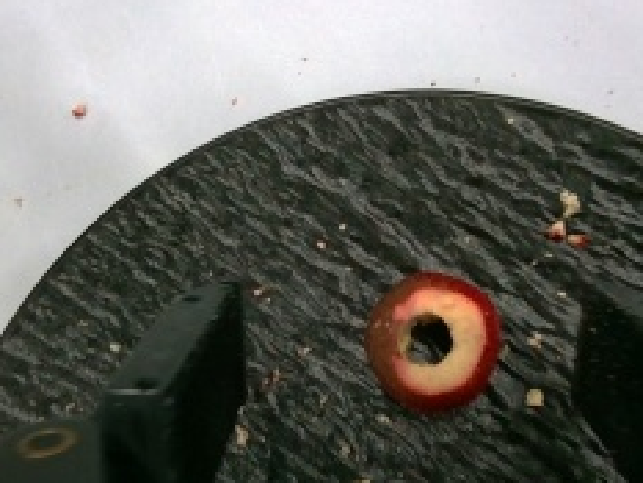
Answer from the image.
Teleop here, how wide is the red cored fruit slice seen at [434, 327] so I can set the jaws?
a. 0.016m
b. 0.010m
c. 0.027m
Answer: c
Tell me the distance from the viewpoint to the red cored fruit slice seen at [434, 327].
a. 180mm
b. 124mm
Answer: b
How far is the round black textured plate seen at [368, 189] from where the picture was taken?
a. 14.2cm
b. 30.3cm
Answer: a
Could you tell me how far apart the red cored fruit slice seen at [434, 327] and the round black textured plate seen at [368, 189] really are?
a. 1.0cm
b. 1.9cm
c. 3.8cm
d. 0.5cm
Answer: c
